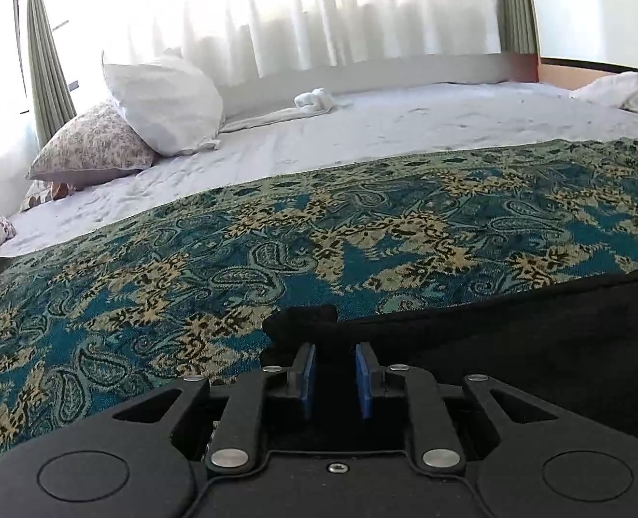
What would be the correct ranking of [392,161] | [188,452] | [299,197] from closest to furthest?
1. [188,452]
2. [299,197]
3. [392,161]

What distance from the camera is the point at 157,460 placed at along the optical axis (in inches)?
2.18

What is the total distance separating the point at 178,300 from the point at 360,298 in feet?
0.444

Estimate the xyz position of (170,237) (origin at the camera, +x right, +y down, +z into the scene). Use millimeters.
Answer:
(-164, -24, 374)

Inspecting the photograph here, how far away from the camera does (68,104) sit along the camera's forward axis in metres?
1.227

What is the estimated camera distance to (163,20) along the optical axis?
1203mm

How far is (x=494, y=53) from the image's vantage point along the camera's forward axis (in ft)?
4.423

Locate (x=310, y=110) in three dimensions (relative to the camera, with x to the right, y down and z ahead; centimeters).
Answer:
(-3.0, -45.8, 104.8)

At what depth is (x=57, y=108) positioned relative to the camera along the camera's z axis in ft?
3.875

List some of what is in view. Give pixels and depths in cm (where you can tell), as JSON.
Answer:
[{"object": "floral patterned pillow", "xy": [93, 148], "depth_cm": 82.2}, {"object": "teal-and-beige paisley woven throw", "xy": [243, 262], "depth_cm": 29.3}, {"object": "black fabric pants", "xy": [557, 344], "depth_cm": 14.0}, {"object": "bed", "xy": [388, 122]}, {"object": "white pillow", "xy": [166, 103], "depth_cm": 83.3}]

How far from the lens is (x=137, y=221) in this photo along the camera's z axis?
0.448m

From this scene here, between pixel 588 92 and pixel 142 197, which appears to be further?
pixel 588 92

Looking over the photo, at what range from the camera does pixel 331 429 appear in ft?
0.418

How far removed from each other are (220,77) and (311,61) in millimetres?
388

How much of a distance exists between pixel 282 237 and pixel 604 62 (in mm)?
1356

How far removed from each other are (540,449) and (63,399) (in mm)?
250

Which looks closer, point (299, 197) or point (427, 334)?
point (427, 334)

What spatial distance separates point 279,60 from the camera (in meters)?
1.347
